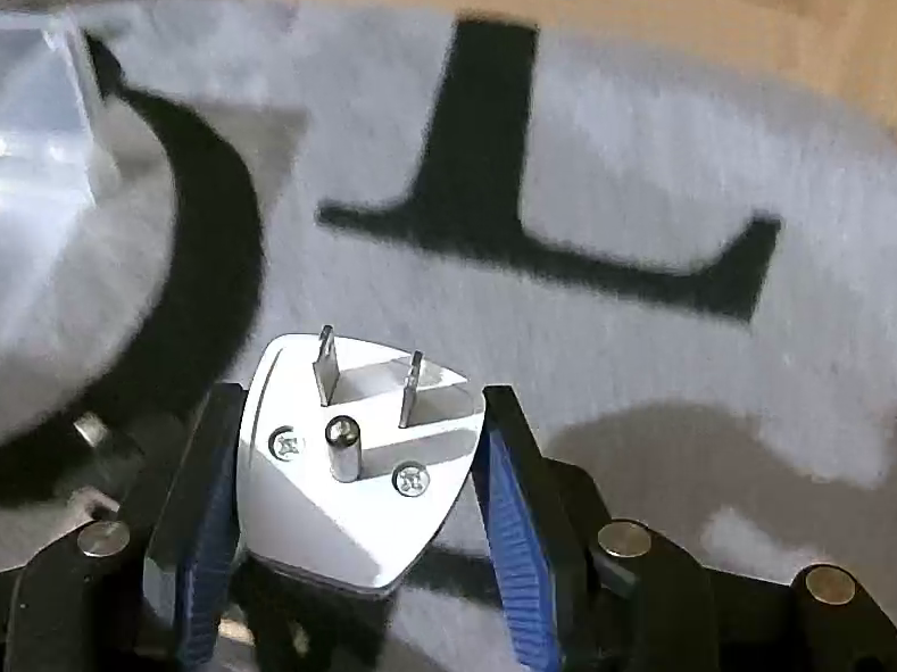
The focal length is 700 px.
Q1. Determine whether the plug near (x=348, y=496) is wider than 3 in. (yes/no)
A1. no

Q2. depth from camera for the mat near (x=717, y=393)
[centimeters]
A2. 20.3 cm

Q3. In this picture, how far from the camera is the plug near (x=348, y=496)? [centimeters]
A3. 10.2 cm

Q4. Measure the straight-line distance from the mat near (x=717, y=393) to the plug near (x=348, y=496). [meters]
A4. 0.157 m

